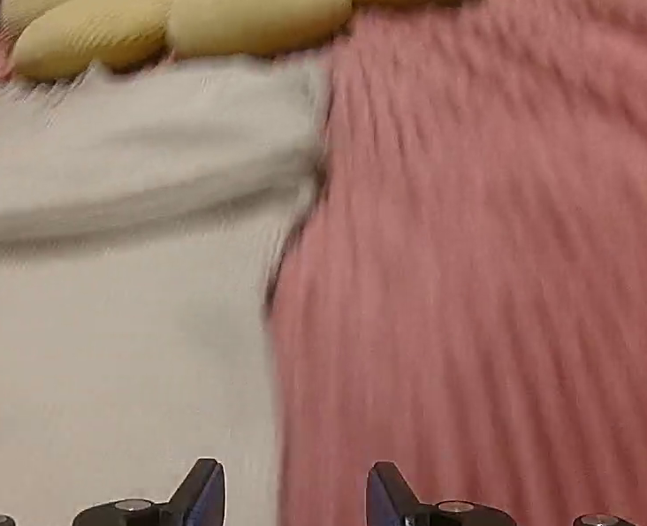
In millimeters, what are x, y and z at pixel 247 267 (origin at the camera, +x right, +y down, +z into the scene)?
(-33, 2, 283)

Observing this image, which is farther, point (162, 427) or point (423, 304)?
point (423, 304)

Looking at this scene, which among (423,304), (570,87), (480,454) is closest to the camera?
(480,454)

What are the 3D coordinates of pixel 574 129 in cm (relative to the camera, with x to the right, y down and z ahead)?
(14.6, -8.0, 36.1)

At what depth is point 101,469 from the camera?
20.1 cm

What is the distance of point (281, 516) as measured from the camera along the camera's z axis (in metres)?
0.18

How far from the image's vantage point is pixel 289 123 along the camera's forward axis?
362 millimetres

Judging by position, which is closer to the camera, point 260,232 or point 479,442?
point 479,442

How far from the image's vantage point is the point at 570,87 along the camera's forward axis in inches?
15.81

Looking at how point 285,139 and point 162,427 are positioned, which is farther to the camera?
point 285,139

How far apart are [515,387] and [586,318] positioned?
4.7cm

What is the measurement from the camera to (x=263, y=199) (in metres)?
0.33

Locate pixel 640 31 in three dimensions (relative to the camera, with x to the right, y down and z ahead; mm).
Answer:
(259, -194, 473)

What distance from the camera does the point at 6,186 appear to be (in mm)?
373

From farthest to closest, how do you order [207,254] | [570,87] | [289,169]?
1. [570,87]
2. [289,169]
3. [207,254]

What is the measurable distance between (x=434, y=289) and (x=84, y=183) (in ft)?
0.70

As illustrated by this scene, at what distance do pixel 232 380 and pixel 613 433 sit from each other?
0.429 ft

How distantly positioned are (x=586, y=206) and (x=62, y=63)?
0.44m

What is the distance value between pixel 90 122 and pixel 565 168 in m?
0.31

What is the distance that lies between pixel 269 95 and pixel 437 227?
0.503 ft

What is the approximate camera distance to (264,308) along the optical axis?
261 millimetres

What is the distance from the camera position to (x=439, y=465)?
19.4 centimetres

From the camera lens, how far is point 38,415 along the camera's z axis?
225 mm
